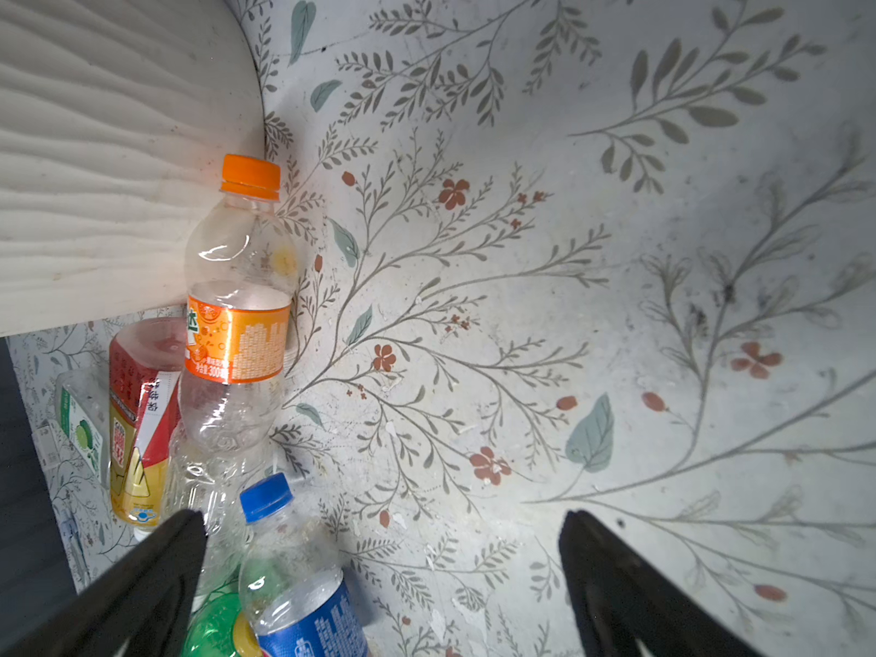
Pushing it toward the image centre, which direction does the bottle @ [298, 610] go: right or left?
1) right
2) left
1)
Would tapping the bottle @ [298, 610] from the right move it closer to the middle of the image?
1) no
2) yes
1)
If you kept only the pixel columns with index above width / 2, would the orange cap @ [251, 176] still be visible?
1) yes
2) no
2)
